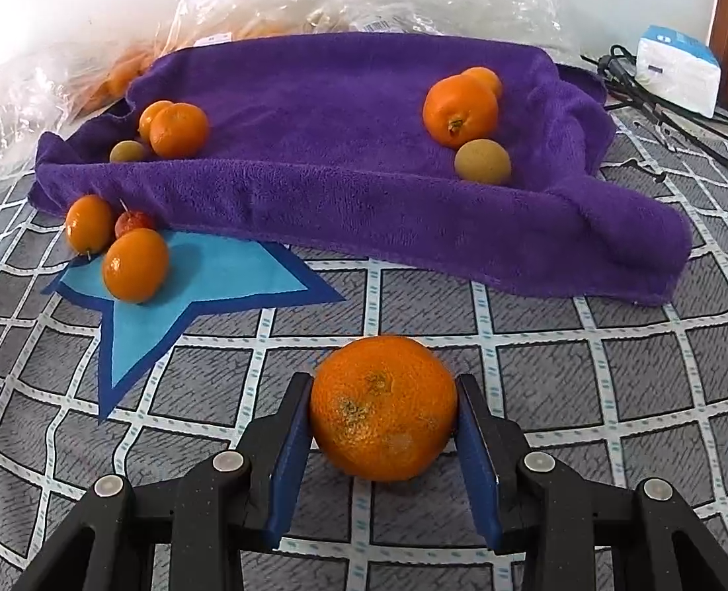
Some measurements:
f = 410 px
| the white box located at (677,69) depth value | 25 cm |
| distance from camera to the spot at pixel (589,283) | 15 cm |
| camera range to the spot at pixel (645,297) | 14 cm |
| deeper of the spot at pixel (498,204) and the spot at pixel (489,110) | The spot at pixel (489,110) |
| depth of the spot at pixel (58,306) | 17 cm |
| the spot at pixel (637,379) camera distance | 12 cm |
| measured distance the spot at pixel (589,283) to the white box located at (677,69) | 30 cm |
